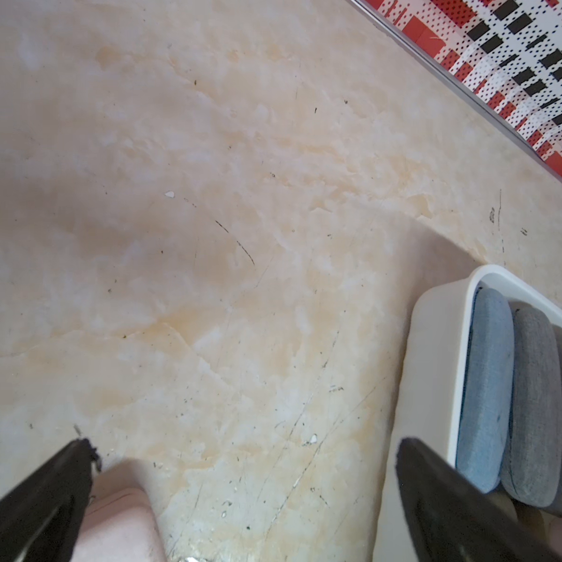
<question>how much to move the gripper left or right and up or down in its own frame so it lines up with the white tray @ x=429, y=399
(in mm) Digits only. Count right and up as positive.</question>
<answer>[+158, -115]</answer>
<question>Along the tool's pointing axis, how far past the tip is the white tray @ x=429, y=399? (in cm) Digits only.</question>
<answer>13.0</answer>
